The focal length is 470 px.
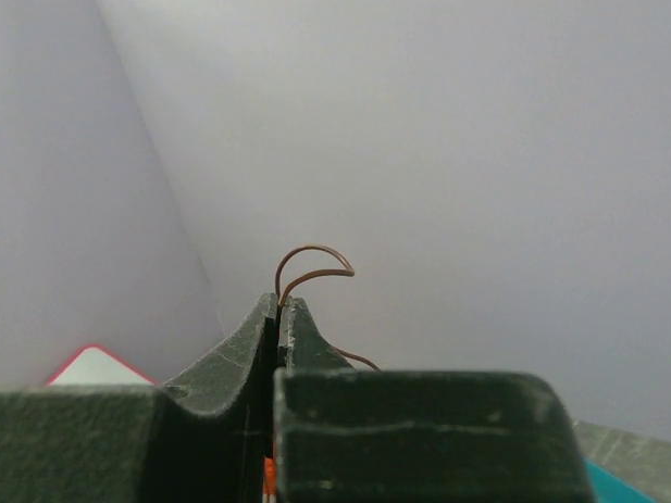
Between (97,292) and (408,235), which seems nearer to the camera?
(408,235)

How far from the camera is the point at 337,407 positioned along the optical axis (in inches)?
1.29

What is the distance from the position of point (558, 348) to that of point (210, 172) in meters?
0.708

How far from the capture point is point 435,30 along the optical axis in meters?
0.615

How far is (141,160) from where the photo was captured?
3.156 feet

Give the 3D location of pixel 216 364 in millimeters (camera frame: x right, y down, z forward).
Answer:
(-23, 22, 90)

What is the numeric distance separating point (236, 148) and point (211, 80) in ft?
0.419

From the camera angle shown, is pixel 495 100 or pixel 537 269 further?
pixel 537 269

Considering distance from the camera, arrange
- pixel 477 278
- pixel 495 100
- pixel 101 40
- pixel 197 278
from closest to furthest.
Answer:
pixel 495 100
pixel 477 278
pixel 101 40
pixel 197 278

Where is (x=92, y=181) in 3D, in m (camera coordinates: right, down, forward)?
(-0.464, -0.133, 0.866)

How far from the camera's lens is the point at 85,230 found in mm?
861

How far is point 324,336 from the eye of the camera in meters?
1.025

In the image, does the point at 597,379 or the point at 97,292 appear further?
the point at 97,292

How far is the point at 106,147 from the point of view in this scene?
88.5 cm

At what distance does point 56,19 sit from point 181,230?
478mm

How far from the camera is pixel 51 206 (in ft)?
2.629

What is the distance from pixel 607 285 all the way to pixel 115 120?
0.895 meters

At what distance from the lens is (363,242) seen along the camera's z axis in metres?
0.850

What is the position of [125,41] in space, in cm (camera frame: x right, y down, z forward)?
(-40.8, -40.8, 88.1)

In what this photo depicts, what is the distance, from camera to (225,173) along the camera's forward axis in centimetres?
93.2

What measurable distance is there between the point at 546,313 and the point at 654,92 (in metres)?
0.339

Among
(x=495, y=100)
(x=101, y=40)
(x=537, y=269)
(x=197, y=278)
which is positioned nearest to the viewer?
(x=495, y=100)

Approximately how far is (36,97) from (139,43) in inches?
8.60
